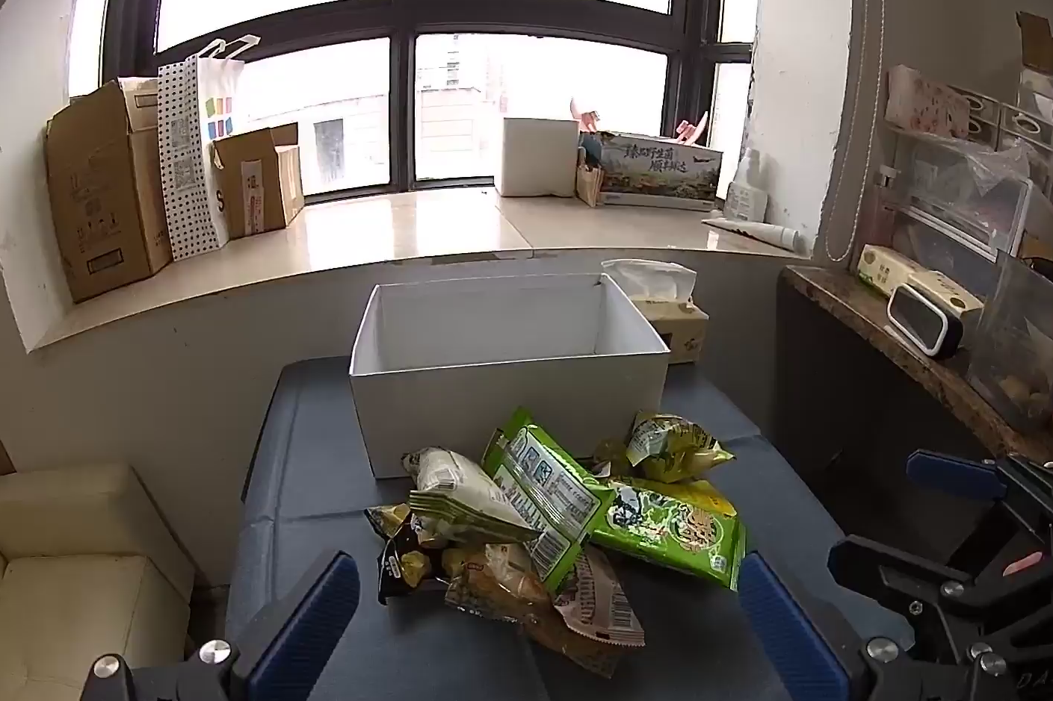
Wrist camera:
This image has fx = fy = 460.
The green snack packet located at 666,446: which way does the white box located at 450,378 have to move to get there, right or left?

right

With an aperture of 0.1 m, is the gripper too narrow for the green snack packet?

No.

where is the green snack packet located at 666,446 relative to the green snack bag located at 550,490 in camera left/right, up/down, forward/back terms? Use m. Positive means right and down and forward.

(0.101, -0.026, 0.078)

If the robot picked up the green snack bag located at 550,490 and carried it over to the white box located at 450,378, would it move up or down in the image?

up

